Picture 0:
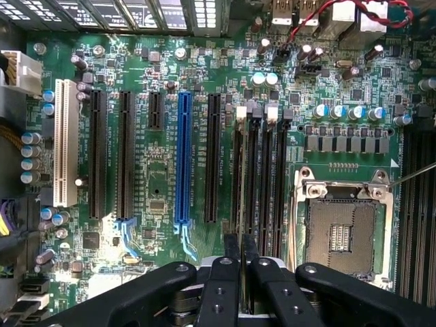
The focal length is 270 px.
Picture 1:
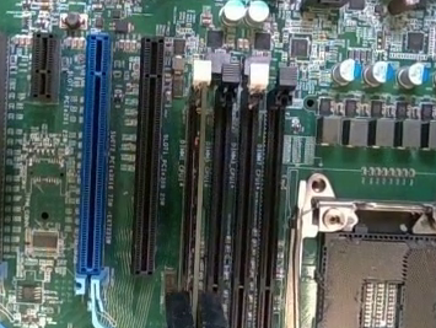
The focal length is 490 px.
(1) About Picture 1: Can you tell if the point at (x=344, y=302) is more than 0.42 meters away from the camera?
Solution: No.
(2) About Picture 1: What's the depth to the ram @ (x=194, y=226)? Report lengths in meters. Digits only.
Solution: 0.188
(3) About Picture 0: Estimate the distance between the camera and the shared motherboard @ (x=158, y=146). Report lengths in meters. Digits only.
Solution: 0.192
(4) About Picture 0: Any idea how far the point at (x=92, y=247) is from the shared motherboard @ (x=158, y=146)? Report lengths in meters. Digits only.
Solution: 0.088
